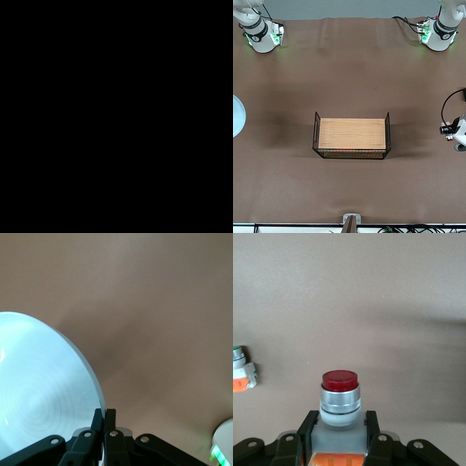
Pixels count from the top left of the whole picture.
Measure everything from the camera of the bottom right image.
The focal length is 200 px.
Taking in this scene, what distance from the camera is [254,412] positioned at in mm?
332

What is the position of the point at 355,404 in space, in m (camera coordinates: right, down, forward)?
(0.004, 0.036, 0.131)

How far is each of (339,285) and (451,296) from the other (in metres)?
0.160

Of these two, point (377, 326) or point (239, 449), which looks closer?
point (239, 449)

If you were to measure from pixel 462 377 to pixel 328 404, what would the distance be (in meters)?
0.268

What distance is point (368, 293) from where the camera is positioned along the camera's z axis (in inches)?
11.12

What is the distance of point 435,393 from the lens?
32.1 cm

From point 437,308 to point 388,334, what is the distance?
78 mm

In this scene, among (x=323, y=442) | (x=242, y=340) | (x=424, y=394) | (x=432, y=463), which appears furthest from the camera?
(x=424, y=394)

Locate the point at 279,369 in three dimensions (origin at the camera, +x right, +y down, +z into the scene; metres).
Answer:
(-0.107, 0.031, 0.312)

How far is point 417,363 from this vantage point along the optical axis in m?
0.308

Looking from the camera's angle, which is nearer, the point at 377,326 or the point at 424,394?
the point at 377,326

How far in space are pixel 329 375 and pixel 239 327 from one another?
0.724 feet

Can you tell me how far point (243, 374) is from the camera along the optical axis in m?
0.285

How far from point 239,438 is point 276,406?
0.094 metres

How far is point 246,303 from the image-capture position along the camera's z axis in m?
0.288

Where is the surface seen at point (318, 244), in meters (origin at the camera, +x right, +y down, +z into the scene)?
(-0.041, -0.138, 0.267)

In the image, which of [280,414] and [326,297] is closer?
[326,297]

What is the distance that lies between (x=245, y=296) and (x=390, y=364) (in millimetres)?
232

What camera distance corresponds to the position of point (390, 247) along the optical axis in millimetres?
267

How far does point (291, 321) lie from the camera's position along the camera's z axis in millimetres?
294

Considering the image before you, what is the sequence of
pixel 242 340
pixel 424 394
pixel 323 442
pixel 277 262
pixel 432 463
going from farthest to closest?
pixel 424 394 > pixel 242 340 > pixel 277 262 > pixel 323 442 > pixel 432 463

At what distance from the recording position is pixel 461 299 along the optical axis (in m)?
0.283
